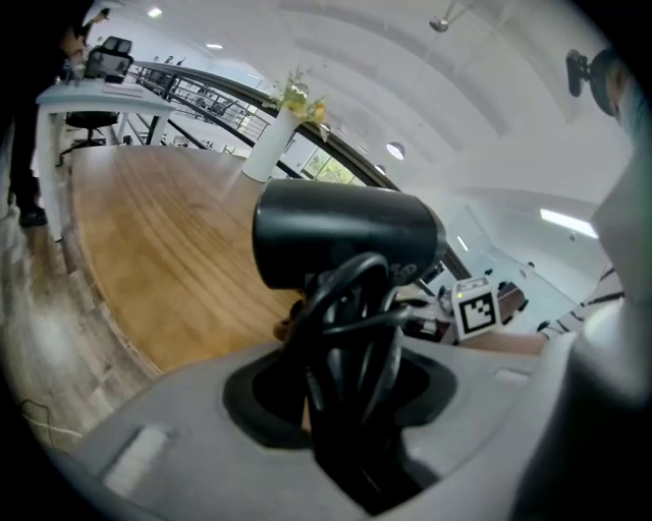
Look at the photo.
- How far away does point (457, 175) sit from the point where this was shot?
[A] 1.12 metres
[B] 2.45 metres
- [B]
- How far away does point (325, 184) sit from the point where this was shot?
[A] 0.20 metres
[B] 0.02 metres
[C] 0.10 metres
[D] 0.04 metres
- [C]
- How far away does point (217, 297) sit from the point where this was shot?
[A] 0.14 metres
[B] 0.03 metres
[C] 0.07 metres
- [A]
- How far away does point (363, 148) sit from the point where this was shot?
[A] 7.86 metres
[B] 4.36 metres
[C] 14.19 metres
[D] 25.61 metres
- [B]
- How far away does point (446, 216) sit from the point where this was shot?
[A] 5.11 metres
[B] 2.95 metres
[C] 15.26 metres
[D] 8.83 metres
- [B]
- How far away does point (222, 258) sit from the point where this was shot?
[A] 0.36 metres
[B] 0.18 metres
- [B]
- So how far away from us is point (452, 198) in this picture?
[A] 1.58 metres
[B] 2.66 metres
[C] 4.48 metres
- [B]
